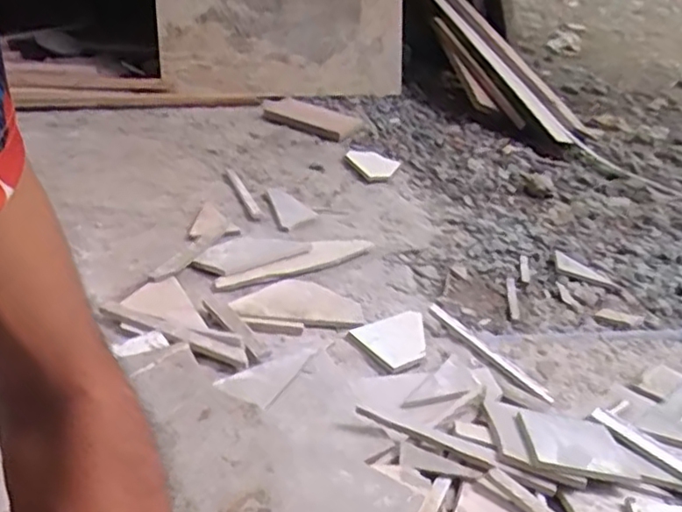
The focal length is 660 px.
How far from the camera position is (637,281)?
3.552 feet

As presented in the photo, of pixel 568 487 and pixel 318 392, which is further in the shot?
pixel 318 392

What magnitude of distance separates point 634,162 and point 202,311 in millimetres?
1187

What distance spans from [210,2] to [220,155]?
1.275 ft

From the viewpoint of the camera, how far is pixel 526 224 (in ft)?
3.98

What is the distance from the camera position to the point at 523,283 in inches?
40.45

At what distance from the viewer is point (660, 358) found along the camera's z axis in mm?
868

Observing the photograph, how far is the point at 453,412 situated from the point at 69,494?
441 mm

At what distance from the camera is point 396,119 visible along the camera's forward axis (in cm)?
148.9

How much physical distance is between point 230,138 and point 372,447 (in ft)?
2.86

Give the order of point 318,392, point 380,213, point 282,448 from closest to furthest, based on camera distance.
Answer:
1. point 282,448
2. point 318,392
3. point 380,213

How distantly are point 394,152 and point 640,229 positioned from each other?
508 mm

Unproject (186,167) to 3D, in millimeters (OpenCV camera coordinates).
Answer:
(-286, -163, 1216)

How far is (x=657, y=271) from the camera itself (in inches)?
44.48

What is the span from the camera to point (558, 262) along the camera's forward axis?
1.08 metres

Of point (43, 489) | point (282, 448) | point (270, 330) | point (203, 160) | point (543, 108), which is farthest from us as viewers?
point (543, 108)

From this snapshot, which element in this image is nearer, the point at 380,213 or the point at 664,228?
the point at 380,213

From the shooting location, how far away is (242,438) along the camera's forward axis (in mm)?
586

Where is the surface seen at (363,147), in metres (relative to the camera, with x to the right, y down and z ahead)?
(0.046, -0.223, 1.354)

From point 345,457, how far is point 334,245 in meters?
0.45

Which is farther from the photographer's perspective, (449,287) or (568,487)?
(449,287)

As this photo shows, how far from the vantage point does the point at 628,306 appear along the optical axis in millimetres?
1008

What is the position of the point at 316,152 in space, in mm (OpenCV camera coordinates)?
(-50, -207, 1311)
